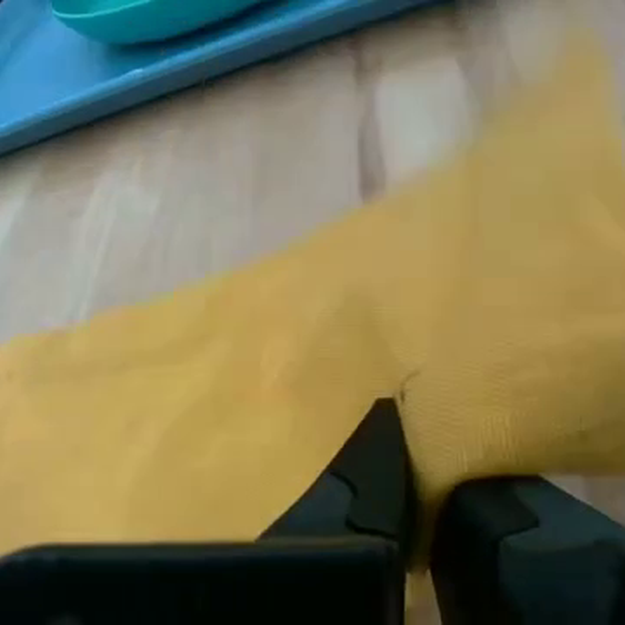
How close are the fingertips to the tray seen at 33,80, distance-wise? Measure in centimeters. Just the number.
44.0
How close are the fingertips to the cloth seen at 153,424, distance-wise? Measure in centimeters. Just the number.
9.1
